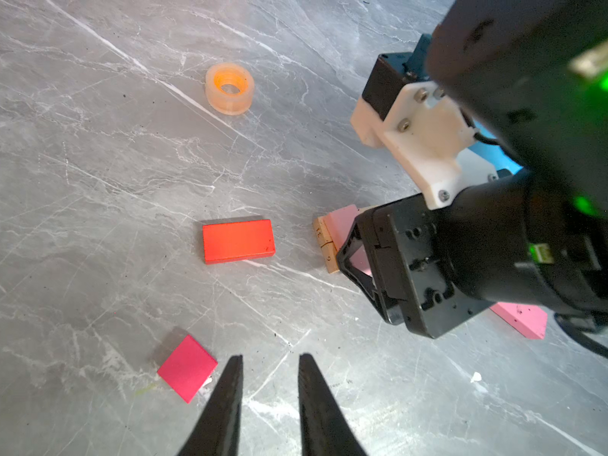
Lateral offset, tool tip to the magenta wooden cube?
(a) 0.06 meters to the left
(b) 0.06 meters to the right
(a) 0.06 meters to the left
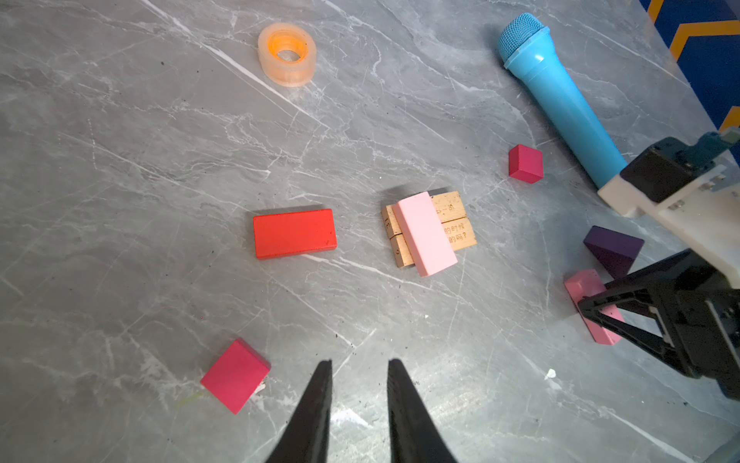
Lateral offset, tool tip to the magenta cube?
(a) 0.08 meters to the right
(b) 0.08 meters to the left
(b) 0.08 meters to the left
